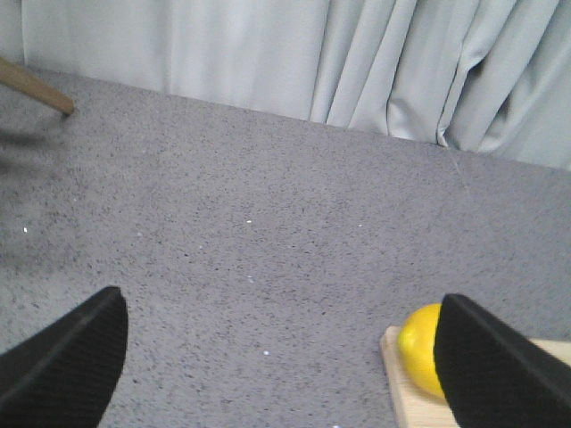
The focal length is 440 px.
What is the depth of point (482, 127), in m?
0.614
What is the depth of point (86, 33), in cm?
54.3
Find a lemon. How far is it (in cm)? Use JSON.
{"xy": [417, 334], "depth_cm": 30.8}
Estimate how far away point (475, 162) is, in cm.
62.8
